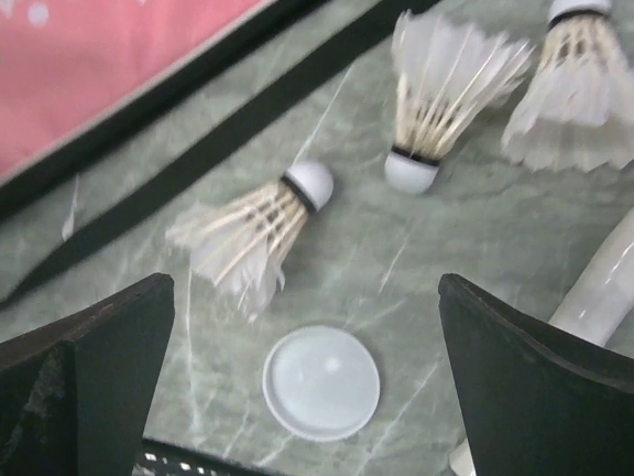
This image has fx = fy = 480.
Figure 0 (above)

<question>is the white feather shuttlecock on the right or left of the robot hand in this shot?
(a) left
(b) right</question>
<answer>(b)</answer>
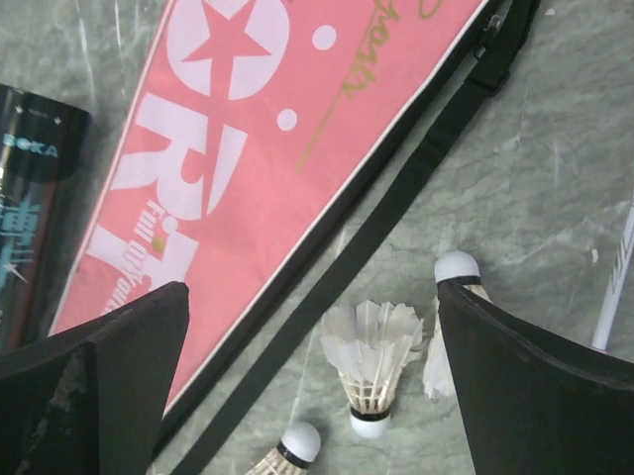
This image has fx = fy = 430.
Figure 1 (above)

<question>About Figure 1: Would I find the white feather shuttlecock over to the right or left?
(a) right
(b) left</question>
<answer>(a)</answer>
